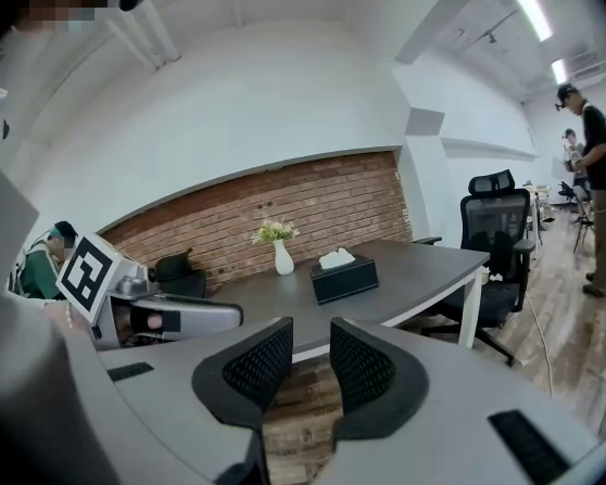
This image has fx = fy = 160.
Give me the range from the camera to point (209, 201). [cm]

It's 104.5 centimeters away.

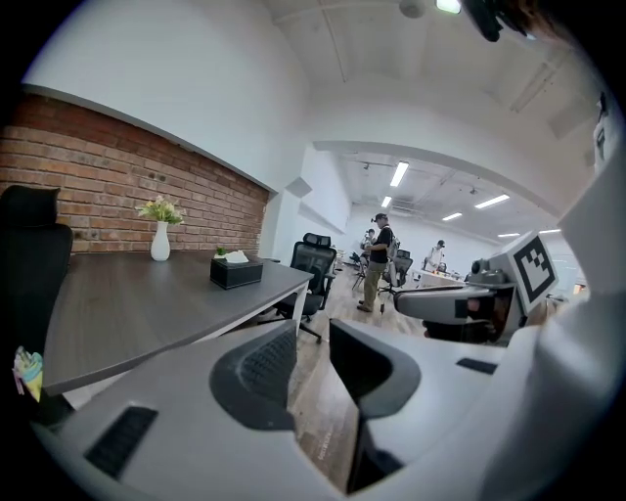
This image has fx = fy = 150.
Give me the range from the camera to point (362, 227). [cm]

It's 523.5 centimeters away.

